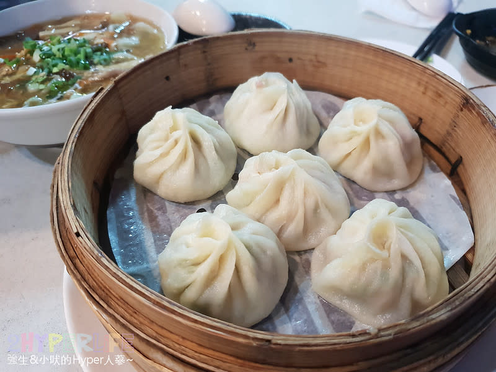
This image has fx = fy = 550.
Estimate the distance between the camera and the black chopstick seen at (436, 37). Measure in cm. 46.7
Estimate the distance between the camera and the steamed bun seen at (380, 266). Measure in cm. 29.4
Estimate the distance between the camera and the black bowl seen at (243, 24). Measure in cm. 48.8
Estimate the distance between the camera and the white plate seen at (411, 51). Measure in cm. 46.3
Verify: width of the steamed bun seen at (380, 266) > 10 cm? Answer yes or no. no
